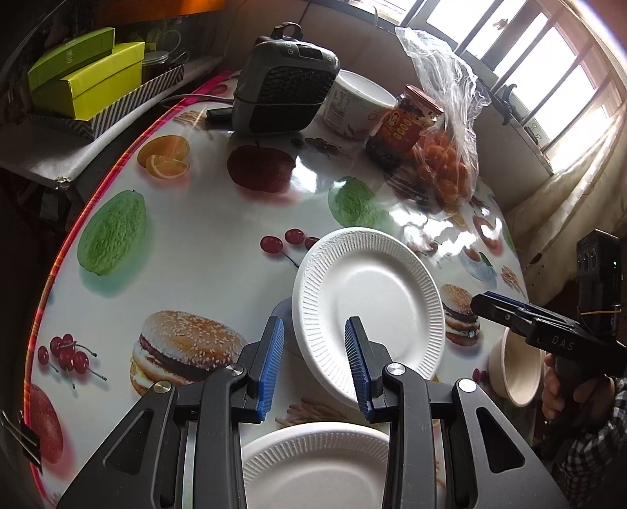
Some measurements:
**Question:** Which one's further back, the spot at <511, 233> or the spot at <138, 152>?
**Answer:** spot at <511, 233>

**Question:** From the camera's point of view, which is nearer: the spot at <229, 401> or the spot at <196, 208>?
**Answer:** spot at <229, 401>

**Question:** What depth does the camera see the spot at <417, 374> at (millimetres)? Leave out the unit.
**Answer:** 74

**Question:** how far away is the spot at <438, 375> from the camera in this shot
Report lengths in millimetres. Leave out the unit.
**Answer:** 216

